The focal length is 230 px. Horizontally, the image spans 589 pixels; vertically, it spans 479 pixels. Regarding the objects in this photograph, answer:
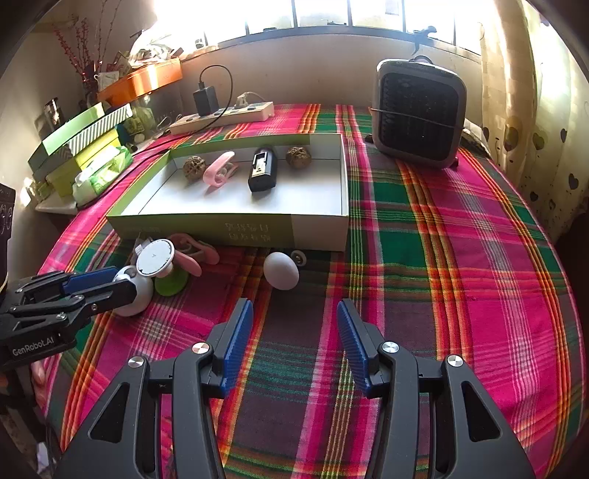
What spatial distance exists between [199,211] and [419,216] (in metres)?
0.217

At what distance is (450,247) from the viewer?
15.9cm

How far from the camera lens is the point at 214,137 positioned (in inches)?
14.57

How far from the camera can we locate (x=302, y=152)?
0.771 ft

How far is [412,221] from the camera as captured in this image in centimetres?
18.2

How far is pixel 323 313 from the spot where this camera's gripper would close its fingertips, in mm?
21

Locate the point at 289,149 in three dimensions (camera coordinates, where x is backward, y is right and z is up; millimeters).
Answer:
(-255, -4, 118)

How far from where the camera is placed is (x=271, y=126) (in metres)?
0.373

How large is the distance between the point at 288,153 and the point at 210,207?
0.103 metres

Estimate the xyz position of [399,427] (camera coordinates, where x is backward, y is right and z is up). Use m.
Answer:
(-0.041, 0.028, -0.048)

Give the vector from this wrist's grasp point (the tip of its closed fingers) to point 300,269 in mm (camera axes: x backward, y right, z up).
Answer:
(-32, 4, 21)

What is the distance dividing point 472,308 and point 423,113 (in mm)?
209

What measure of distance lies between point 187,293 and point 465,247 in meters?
0.233

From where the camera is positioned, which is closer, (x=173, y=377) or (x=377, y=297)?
(x=173, y=377)

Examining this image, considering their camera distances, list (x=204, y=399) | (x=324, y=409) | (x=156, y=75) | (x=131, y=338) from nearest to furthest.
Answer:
(x=204, y=399) < (x=324, y=409) < (x=131, y=338) < (x=156, y=75)

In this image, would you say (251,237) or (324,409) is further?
(251,237)

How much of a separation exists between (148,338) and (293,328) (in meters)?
0.108

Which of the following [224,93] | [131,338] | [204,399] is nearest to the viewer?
[204,399]

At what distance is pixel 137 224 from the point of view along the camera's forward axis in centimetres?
17.8

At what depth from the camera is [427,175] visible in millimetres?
230

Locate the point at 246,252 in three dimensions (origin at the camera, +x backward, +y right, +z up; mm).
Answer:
(-177, -37, -4)

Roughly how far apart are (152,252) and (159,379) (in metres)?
0.110

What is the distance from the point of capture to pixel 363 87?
45.5 cm

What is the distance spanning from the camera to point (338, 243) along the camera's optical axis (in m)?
0.160

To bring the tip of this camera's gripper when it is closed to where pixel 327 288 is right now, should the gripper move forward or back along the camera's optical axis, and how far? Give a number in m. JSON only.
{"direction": "forward", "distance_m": 0.020}

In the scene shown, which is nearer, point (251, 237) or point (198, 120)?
point (251, 237)

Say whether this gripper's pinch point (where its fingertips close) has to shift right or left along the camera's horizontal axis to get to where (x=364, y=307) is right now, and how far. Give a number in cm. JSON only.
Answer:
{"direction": "right", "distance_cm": 4.5}
